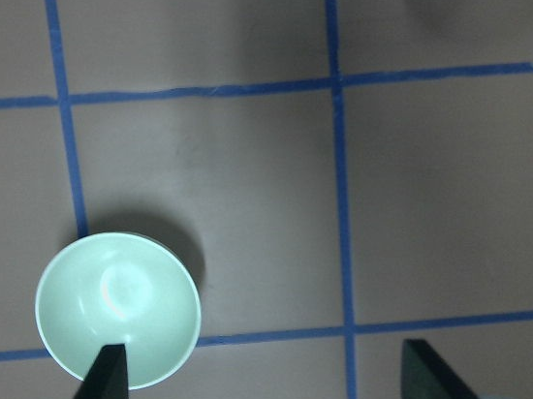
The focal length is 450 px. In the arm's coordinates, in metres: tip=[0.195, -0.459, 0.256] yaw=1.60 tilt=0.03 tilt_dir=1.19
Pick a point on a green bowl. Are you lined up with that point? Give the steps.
Green bowl: pixel (114, 289)
Going straight down, the gripper lands at: (235, 217)
Gap right in the image ≈ -0.113 m
Gap up in the image ≈ -0.063 m
Image right, in the arm's axes = (cos(yaw), sin(yaw)) = (cos(1.60), sin(1.60)) = (-0.029, 1.000)
Image up, in the arm's axes = (-sin(yaw), cos(yaw)) = (-1.000, -0.029)
Move = gap right × image right + gap up × image up = -0.113 × (-0.029, 1.000) + (-0.063) × (-1.000, -0.029) = (0.066, -0.111) m
Target = tip + move = (0.195, -0.459) + (0.066, -0.111) = (0.261, -0.570) m
Length of the move = √(0.066² + (-0.111)²) = 0.129 m
Lined up (within 0.02 m)? 0.129 ≥ 0.02, so no
